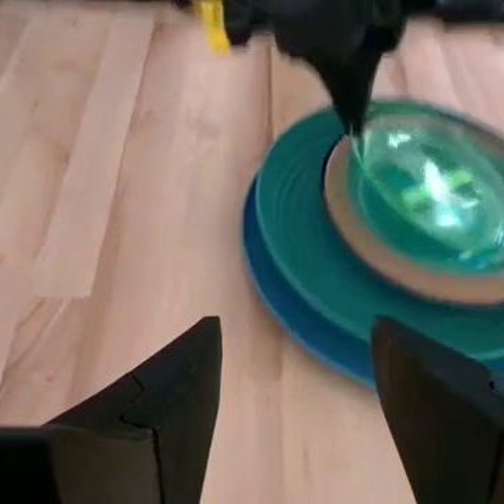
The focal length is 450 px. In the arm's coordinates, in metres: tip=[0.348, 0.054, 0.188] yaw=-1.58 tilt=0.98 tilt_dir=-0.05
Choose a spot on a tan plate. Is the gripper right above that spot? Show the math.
Tan plate: at (485, 289)
Where the gripper would land: (257, 476)
Error right in the picture ≈ 0.151 m
Error up in the picture ≈ 0.110 m
Picture right, in the arm's axes = (cos(yaw), sin(yaw)) = (cos(-1.58), sin(-1.58)) = (-0.009, -1.000)
Picture up, in the arm's axes = (-sin(yaw), cos(yaw)) = (1.000, -0.009)
Move = error right · picture right + error up · picture up = 0.151 · (-0.009, -1.000) + 0.110 · (1.000, -0.009) = (0.109, -0.152) m
Target = tip + move = (0.348, 0.054) + (0.109, -0.152) = (0.457, -0.098) m
Distance to move = √(0.109² + (-0.152)²) = 0.187 m
Lined up (within 0.02 m)? 0.187 ≥ 0.02, so no
